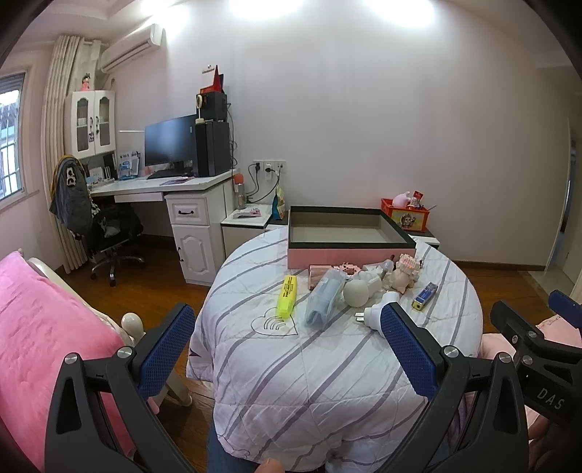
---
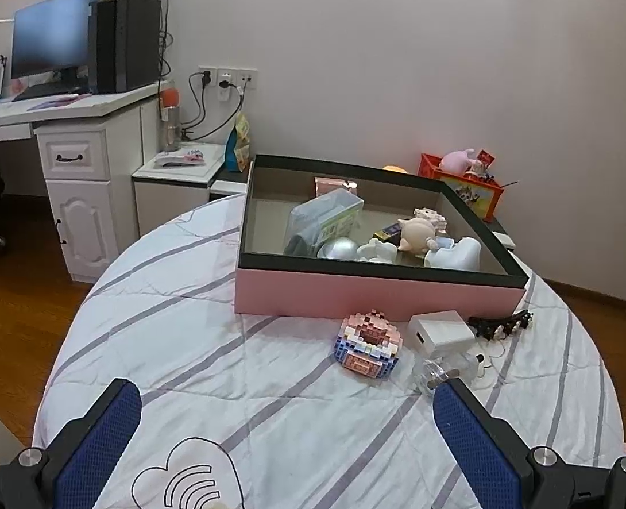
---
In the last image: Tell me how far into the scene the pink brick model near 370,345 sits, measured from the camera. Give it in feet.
0.8 ft

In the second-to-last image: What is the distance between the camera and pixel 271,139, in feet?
5.0 ft

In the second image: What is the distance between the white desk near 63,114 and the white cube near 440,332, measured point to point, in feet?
3.9 ft

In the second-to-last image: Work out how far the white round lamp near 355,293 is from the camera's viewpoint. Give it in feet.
1.1 ft

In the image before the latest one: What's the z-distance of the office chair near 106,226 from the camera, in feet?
4.4 ft

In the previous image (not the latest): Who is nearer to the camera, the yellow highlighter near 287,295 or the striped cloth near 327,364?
the striped cloth

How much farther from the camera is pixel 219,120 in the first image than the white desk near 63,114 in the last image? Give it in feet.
1.5 ft

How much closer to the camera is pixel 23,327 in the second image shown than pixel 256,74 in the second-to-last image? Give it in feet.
1.1 ft

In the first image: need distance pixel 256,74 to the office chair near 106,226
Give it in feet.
5.4 ft

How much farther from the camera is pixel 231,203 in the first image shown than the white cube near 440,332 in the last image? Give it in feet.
4.3 ft

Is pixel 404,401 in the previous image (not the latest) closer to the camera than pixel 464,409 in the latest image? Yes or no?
no

